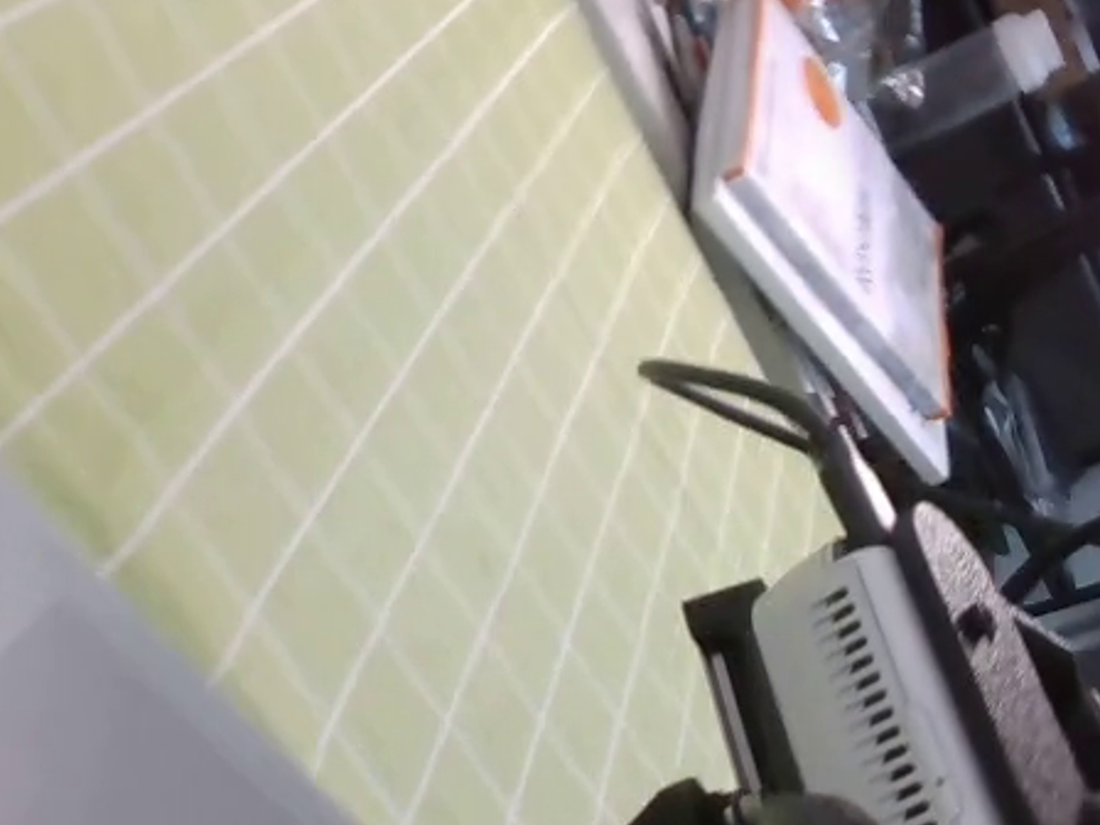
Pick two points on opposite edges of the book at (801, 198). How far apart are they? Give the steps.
Physical size ≈ 29.7 cm
Opposite edges: (709, 69), (948, 405)
Apparent size = √((948 − 709)² + (405 − 69)²) = 412 px
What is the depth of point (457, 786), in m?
0.462
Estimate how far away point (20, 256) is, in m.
0.381
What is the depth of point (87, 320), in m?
0.394
